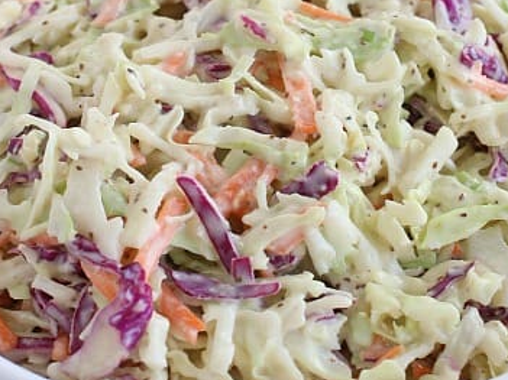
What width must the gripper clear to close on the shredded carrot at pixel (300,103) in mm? 6
